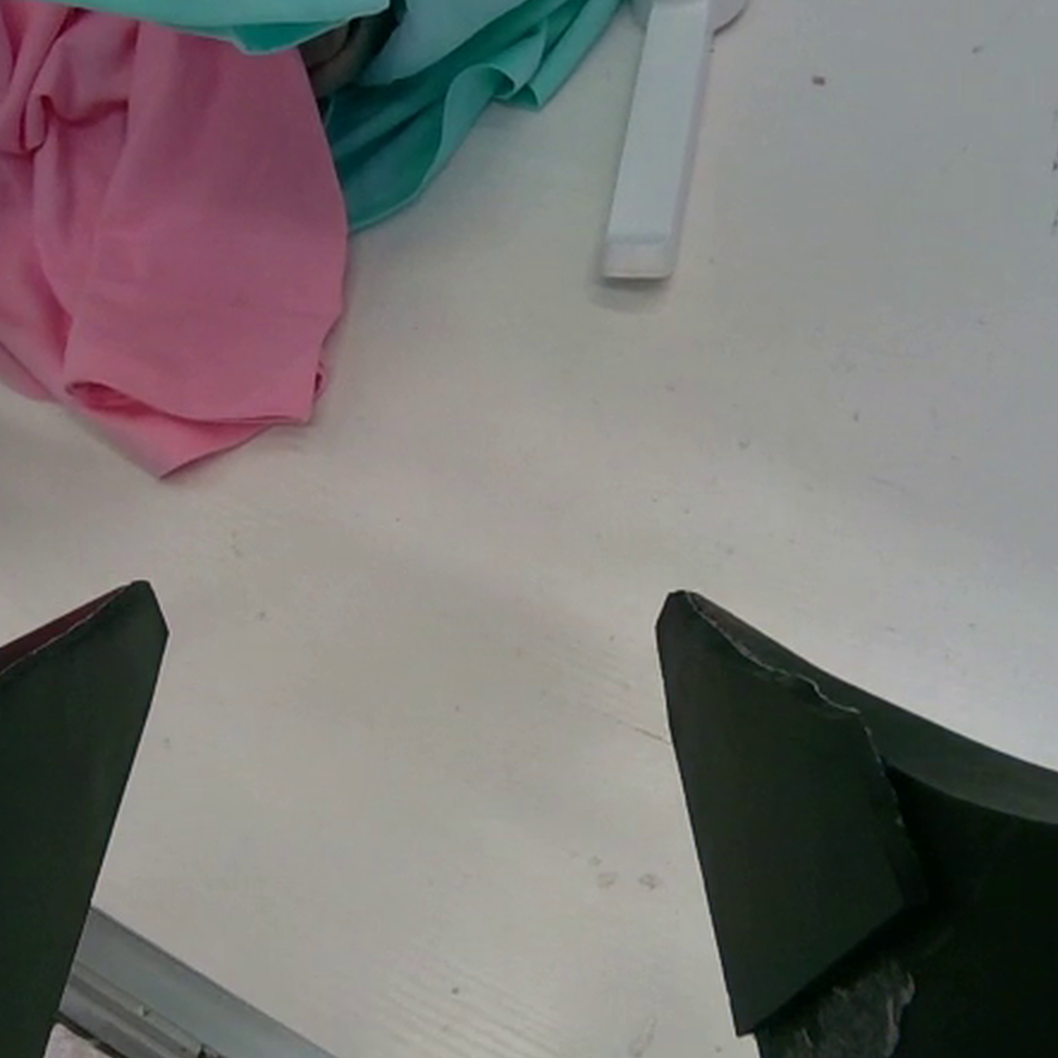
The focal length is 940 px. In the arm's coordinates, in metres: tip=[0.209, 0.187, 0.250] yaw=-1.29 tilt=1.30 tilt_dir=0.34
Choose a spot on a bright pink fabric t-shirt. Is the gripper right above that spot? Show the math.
Bright pink fabric t-shirt: pixel (108, 185)
Going straight down, the gripper lands at: (549, 785)
Offset right in the picture ~ -0.200 m
Offset up in the picture ~ 0.277 m
Picture right, in the arm's axes = (cos(yaw), sin(yaw)) = (cos(-1.29), sin(-1.29)) = (0.277, -0.961)
Picture up, in the arm's axes = (-sin(yaw), cos(yaw)) = (0.961, 0.277)
Move = offset right * picture right + offset up * picture up = -0.200 * (0.277, -0.961) + 0.277 * (0.961, 0.277) = (0.211, 0.269) m
Target = tip + move = (0.209, 0.187) + (0.211, 0.269) = (0.420, 0.456) m
Length of the move = sqrt(0.211**2 + 0.269**2) = 0.342 m
Lined up (within 0.02 m)? 0.342 >= 0.02, so no
